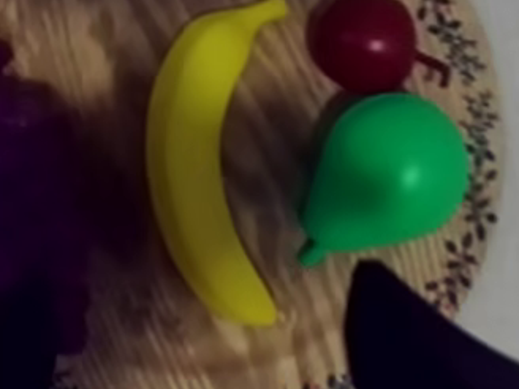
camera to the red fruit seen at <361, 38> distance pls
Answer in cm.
Approx. 24.8 cm

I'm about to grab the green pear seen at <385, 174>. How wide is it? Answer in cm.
Approx. 7.0 cm

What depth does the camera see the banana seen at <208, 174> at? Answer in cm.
Approx. 24.8 cm

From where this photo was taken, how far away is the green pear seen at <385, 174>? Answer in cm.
Approx. 24.2 cm

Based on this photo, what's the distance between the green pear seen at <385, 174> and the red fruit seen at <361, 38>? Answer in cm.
Approx. 5.7 cm

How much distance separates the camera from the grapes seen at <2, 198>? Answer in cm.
Approx. 21.9 cm

